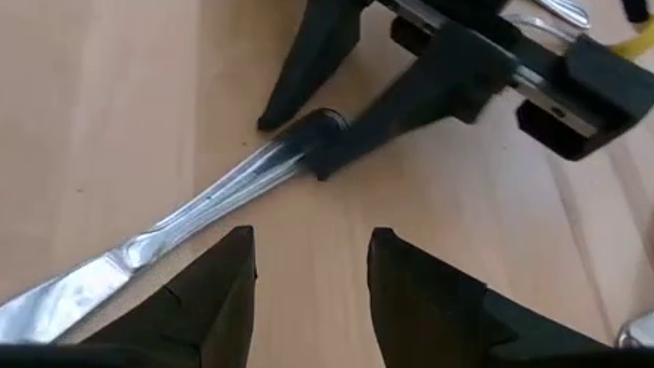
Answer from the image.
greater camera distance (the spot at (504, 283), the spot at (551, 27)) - the spot at (551, 27)
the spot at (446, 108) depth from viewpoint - 19 centimeters
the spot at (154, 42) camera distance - 20 centimeters
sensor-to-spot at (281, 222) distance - 18 centimeters
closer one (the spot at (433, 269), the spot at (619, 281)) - the spot at (433, 269)
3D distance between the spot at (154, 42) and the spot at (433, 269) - 16 centimeters
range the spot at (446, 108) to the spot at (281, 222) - 8 centimeters
